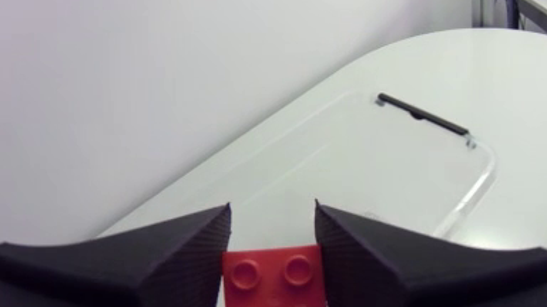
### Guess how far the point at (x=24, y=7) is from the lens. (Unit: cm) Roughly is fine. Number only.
33

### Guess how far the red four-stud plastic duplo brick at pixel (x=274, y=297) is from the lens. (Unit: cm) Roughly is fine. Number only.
9

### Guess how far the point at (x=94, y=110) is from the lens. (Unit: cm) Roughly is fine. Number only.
46

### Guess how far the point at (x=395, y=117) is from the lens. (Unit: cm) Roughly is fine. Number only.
30

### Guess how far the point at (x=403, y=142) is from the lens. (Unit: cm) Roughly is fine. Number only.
49

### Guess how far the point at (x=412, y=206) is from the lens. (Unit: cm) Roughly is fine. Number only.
41

